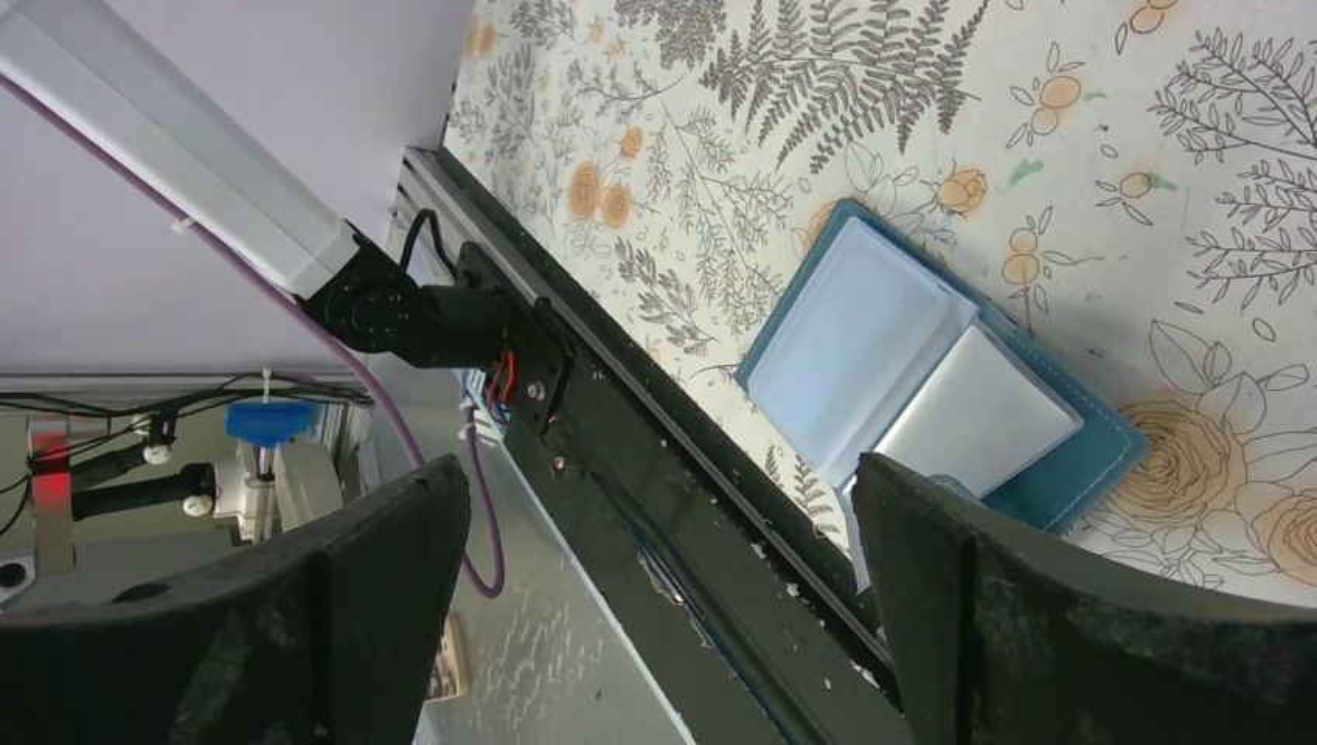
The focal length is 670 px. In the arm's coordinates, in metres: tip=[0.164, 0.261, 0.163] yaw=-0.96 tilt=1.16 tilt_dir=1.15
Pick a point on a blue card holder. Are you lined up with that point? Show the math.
Blue card holder: at (1053, 489)
Spot straight below the gripper: (966, 436)
Gap right in the picture ≈ 0.031 m
Gap up in the picture ≈ -0.015 m
Picture right, in the arm's axes = (cos(yaw), sin(yaw)) = (cos(-0.96), sin(-0.96)) = (0.574, -0.819)
Picture up, in the arm's axes = (-sin(yaw), cos(yaw)) = (0.819, 0.574)
Move = gap right × picture right + gap up × picture up = 0.031 × (0.574, -0.819) + (-0.015) × (0.819, 0.574) = (0.006, -0.034) m
New position = tip + move = (0.164, 0.261) + (0.006, -0.034) = (0.170, 0.227) m
Length of the move = √(0.006² + (-0.034)²) = 0.035 m
Lined up (within 0.02 m)? 0.035 ≥ 0.02, so no
